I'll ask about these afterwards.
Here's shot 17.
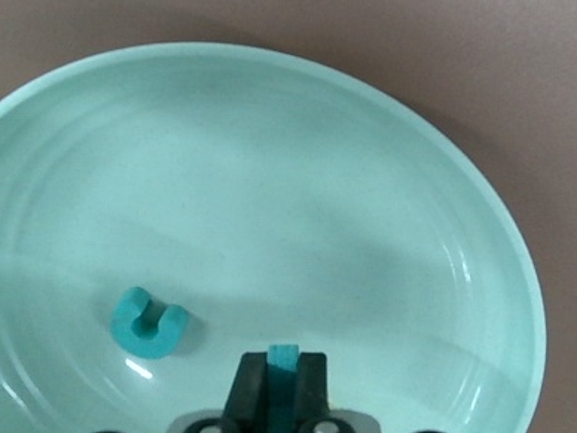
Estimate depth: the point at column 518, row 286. About 16.8cm.
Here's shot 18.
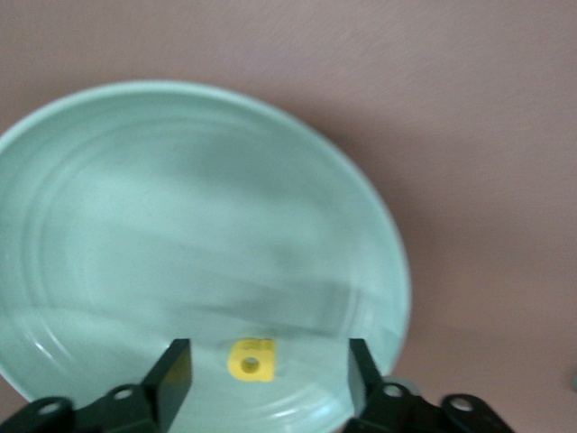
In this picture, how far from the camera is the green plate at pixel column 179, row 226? Estimated at 16.4cm.
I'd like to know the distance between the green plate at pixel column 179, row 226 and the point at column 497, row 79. Just about 15.1cm.
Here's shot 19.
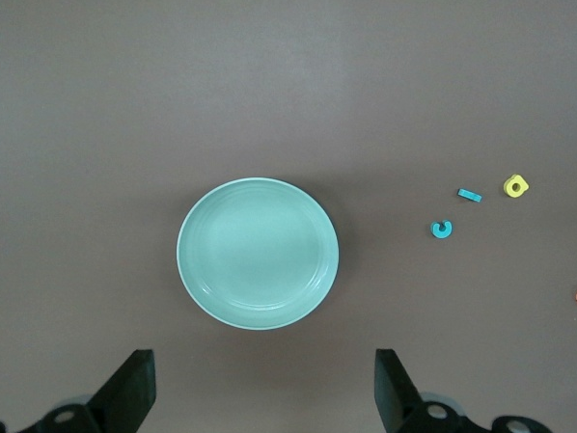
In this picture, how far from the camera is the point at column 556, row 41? 42.9cm from the camera.
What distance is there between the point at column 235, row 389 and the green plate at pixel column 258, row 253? My estimate is 21.2cm.
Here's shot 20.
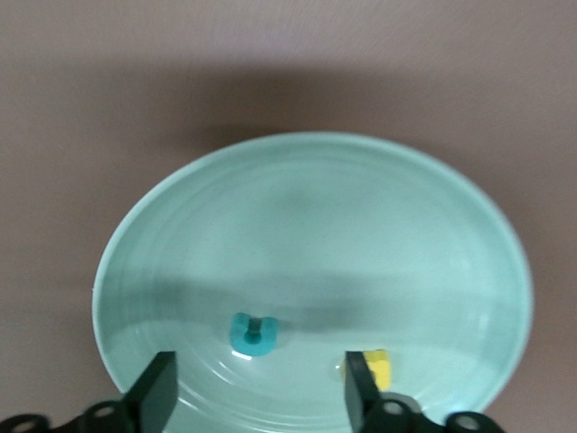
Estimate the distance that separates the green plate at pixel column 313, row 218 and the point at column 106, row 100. Approximately 9.9cm.
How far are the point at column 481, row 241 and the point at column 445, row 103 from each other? ~6.1cm
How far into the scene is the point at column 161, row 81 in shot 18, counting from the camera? The point at column 161, row 81 in shot 18 sits about 14.4cm away.
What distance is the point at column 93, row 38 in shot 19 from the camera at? I'd say 41.7cm.
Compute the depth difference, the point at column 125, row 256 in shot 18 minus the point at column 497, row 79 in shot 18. The point at column 125, row 256 in shot 18 is farther by 2.7cm.
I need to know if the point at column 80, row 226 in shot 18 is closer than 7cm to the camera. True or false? False
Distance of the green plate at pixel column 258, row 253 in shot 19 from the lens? Depth: 48.0cm.
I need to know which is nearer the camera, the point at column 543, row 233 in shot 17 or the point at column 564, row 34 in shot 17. The point at column 564, row 34 in shot 17 sits closer.
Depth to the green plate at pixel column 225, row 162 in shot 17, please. Its depth is about 18.0cm.
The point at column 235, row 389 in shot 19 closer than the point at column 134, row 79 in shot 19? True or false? False
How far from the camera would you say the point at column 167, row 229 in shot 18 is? Close to 16.4cm.
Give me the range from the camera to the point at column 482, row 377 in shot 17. The depth is 19.2cm.
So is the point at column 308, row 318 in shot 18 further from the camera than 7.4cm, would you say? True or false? True
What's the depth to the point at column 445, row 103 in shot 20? 15.5cm or so.
